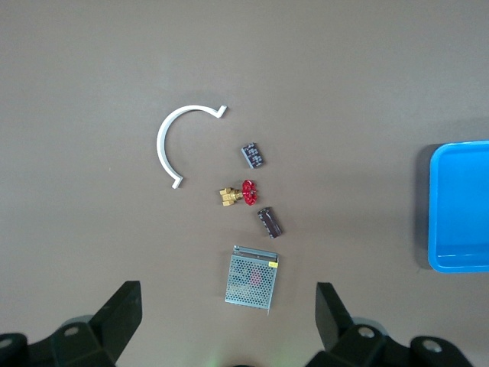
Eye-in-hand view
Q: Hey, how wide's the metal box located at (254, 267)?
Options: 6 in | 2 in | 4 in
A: 4 in
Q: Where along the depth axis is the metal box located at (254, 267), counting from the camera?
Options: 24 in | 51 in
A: 24 in
